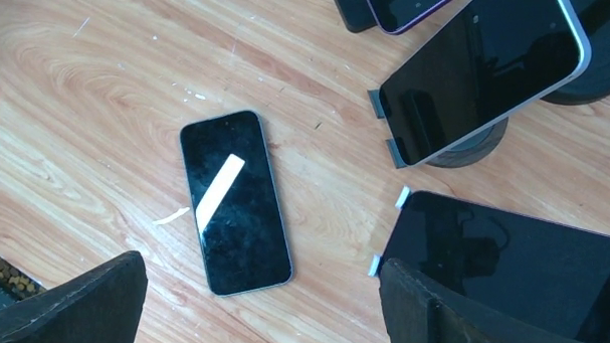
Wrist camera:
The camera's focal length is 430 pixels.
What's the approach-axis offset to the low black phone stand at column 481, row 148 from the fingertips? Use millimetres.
about 175 millimetres
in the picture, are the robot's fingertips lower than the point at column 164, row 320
no
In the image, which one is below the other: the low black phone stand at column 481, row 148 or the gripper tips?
the gripper tips
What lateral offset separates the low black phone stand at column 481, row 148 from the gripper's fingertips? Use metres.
0.167 metres right
